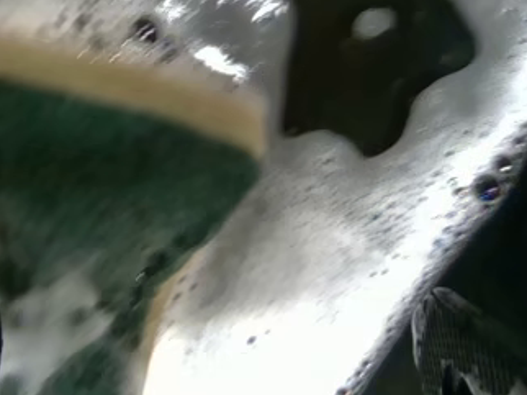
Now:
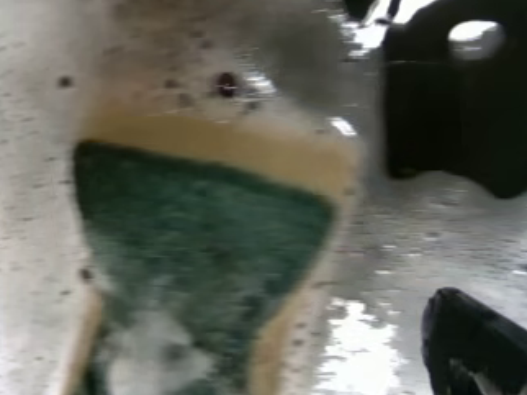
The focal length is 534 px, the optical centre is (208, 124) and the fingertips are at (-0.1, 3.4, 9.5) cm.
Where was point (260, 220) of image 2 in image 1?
[185, 174]
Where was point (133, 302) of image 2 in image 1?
[34, 265]
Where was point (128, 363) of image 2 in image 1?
[19, 334]
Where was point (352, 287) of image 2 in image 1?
[233, 237]
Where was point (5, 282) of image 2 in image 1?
out of view
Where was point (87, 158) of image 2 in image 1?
out of view
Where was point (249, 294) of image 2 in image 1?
[159, 249]
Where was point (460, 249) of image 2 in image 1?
[328, 201]
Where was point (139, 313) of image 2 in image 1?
[42, 277]
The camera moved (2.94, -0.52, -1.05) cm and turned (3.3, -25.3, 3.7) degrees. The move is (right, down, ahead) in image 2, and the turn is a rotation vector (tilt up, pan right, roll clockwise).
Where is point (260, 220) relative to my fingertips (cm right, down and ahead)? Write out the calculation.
Same point in image 1: (185, 174)
Lens distortion: small
Corrected for the turn = (185, 174) rotated by (-3.3, 25.3, -3.7) degrees = (438, 205)
Shift in x = 438 − 260 = 178 px
Pixels from centre = 438 − 208 = 230 px
Depth = (focal length × move right − pixels from centre × move ahead) ÷ shift = (534 × 2.94 − 230 × (-1.05)) ÷ 178 = (1569.96 − (-241.5)) ÷ 178 = 1811.46 ÷ 178 = 10.2 cm
Right of the camera = (x − centre x) × depth ÷ focal length = (260 − 208) × 10.2 ÷ 534 = 1.0 cm
Down from the camera = (y − centre y) × depth ÷ focal length = (220 − 124) × 10.2 ÷ 534 = 1.8 cm
From the fingertips = (right, down, depth) − fingertips = (1.0, 1.8, 10.2) − (-0.1, 3.4, 9.5) = (1.1, -1.6, 0.7) cm
Would closing now pinch that exact spot? maybe
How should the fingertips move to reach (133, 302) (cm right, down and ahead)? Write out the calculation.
Same point in image 1: (34, 265)
Lens distortion: small
Corrected for the turn = (34, 265) rotated by (-3.3, 25.3, -3.7) degrees = (285, 296)
Shift in x = 285 − 133 = 152 px
Pixels from centre = 285 − 208 = 77 px
Depth = (focal length × move right − pixels from centre × move ahead) ÷ shift = (534 × 2.94 − 77 × (-1.05)) ÷ 152 = (1569.96 − (-80.85)) ÷ 152 = 1650.81 ÷ 152 = 10.9 cm
Right of the camera = (x − centre x) × depth ÷ focal length = (133 − 208) × 10.9 ÷ 534 = -1.5 cm
Down from the camera = (y − centre y) × depth ÷ focal length = (302 − 124) × 10.9 ÷ 534 = 3.6 cm
From the fingertips = (right, down, depth) − fingertips = (-1.5, 3.6, 10.9) − (-0.1, 3.4, 9.5) = (-1.4, 0.2, 1.4) cm
Would closing now pinch that exact spot? maybe
